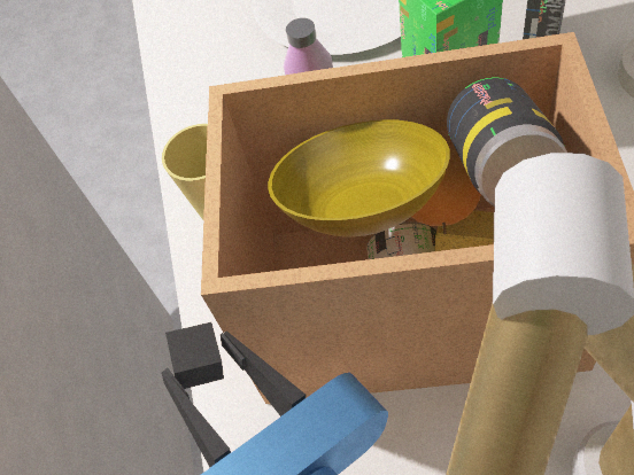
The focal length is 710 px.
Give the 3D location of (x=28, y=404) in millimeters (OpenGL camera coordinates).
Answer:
(-358, -207, -875)

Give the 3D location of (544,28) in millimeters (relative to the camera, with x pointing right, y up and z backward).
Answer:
(246, 226, -766)

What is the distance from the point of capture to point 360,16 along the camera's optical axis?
3.071 ft

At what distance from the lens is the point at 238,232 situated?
0.582 metres

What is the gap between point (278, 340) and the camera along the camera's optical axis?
55.4 centimetres

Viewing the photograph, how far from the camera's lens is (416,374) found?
0.628m

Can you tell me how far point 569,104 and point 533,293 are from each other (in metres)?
0.323

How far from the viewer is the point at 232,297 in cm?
49.2

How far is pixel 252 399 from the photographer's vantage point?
674 millimetres

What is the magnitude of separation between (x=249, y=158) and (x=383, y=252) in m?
0.152

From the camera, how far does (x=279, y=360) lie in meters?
0.587

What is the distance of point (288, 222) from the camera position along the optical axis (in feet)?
2.461

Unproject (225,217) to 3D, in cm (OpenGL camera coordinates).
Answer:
(-7.0, 1.5, -54.1)

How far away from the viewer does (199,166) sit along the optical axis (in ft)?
2.552
